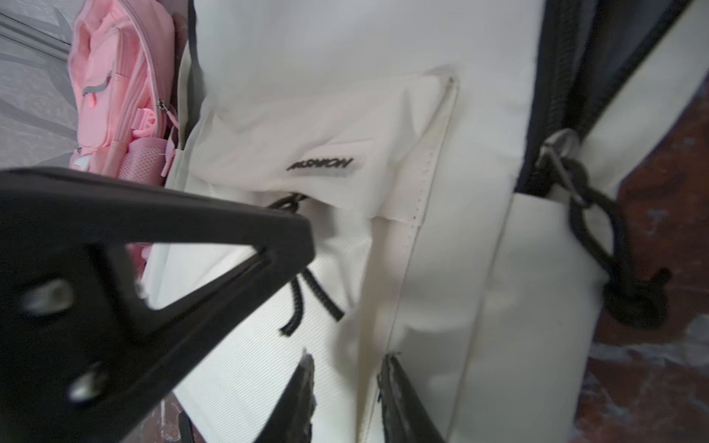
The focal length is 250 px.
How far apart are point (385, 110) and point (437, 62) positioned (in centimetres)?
2.7

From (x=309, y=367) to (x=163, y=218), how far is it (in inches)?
2.47

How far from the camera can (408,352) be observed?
0.294ft

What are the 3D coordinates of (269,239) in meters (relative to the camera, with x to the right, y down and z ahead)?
(-0.024, 0.005, 0.080)

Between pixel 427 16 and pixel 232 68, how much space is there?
156mm

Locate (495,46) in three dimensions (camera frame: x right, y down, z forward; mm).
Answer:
(53, -58, 88)

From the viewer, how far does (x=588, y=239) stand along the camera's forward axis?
0.227 ft

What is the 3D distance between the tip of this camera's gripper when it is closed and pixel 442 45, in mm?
121

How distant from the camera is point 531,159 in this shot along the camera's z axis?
0.076 m

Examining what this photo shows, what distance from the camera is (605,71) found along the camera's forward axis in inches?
2.81

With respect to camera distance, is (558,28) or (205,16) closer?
(558,28)

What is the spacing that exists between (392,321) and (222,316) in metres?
0.059

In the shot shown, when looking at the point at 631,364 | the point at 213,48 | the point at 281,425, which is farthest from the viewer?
the point at 213,48

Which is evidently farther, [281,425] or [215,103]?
[215,103]

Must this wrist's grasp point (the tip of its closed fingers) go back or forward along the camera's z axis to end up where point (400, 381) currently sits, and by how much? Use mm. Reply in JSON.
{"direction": "back", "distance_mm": 18}

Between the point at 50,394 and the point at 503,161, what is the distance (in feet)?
0.415

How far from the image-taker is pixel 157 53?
1.017 ft

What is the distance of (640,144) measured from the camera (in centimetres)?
6.7

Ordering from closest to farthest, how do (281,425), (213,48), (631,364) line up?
(281,425) < (631,364) < (213,48)

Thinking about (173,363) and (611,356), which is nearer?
(173,363)

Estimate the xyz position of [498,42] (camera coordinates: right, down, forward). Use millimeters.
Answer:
(54, -59, 87)

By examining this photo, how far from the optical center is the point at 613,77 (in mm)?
70

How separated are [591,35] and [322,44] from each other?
0.369 ft

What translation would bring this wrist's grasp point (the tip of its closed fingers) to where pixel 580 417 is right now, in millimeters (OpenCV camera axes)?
(92, 21, 3)

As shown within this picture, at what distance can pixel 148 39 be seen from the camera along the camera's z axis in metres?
0.305

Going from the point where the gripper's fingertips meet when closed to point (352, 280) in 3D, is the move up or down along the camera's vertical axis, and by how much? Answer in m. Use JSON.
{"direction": "up", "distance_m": 0.029}

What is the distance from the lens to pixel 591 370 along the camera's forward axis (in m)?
0.097
